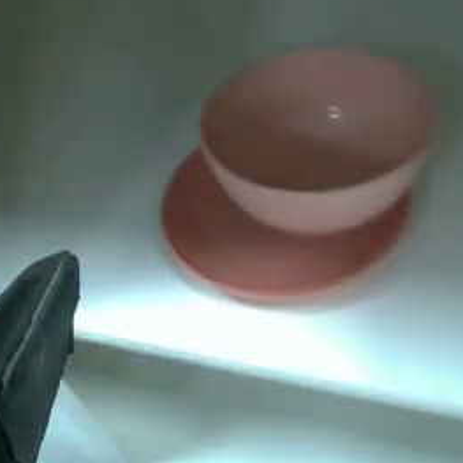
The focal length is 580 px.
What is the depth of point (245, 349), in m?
0.370
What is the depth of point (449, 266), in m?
0.392
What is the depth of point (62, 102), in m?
0.555
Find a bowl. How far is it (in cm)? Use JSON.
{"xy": [282, 150], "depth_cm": 42.8}
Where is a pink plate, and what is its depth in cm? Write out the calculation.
Pixel: (270, 264)
Edges: (162, 213), (381, 258)
Apparent size = sqrt((381 - 162)^2 + (258 - 213)^2) = 224 px
Actual size: about 16.2 cm
Depth = focal length * actual size / apparent size = 580 * 16.2 / 224 = 41.9 cm
